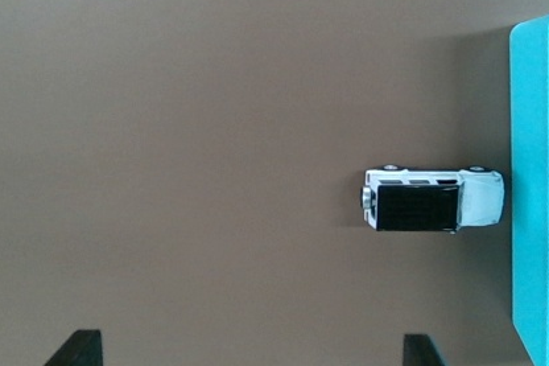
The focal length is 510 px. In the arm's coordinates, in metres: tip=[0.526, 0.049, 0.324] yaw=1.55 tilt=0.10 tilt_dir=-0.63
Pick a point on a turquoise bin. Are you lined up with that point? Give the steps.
Turquoise bin: at (524, 234)
Where the gripper would land: (294, 153)
Error right in the picture ≈ 0.203 m
Error up in the picture ≈ -0.065 m
Picture right, in the arm's axes = (cos(yaw), sin(yaw)) = (cos(1.55), sin(1.55)) = (0.021, 1.000)
Picture up, in the arm's axes = (-sin(yaw), cos(yaw)) = (-1.000, 0.021)
Move = error right × picture right + error up × picture up = 0.203 × (0.021, 1.000) + (-0.065) × (-1.000, 0.021) = (0.069, 0.202) m
Goal = tip + move = (0.526, 0.049) + (0.069, 0.202) = (0.595, 0.251) m
Length of the move = √(0.069² + 0.202²) = 0.213 m
Lined up (within 0.02 m)? 0.213 ≥ 0.02, so no
